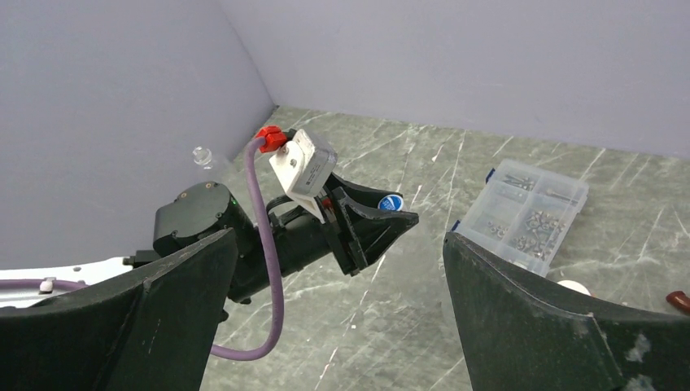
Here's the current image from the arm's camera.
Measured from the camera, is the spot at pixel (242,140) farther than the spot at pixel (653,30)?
yes
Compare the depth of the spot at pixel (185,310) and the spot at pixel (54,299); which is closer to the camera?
That's the spot at pixel (54,299).
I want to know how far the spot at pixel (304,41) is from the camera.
Depth: 784 mm.
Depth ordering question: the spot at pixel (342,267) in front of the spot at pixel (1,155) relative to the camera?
yes
